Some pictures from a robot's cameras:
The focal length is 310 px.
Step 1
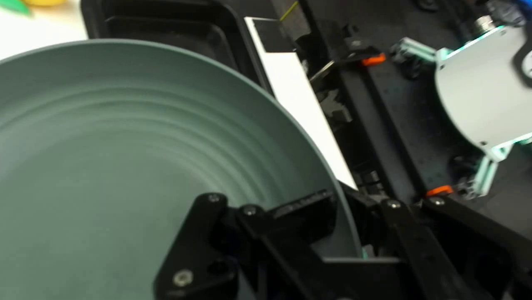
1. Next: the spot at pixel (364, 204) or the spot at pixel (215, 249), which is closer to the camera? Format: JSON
{"result": "spot at pixel (215, 249)"}
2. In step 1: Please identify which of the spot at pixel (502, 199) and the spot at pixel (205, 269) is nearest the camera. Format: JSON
{"result": "spot at pixel (205, 269)"}
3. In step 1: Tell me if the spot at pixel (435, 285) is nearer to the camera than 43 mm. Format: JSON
{"result": false}
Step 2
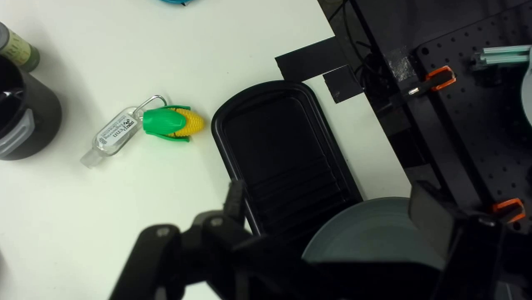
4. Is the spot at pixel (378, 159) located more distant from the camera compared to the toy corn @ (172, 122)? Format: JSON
{"result": true}
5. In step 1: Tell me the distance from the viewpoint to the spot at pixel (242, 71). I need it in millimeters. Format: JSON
{"result_mm": 313}
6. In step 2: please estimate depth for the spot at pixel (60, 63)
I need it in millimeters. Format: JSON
{"result_mm": 425}
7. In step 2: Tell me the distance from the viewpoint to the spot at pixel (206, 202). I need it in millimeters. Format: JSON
{"result_mm": 415}
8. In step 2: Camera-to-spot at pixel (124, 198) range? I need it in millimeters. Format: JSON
{"result_mm": 408}
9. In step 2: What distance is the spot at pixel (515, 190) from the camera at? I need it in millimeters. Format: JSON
{"result_mm": 430}
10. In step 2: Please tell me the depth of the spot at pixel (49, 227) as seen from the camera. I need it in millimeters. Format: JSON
{"result_mm": 395}
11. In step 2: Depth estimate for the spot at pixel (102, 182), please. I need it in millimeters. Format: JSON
{"result_mm": 409}
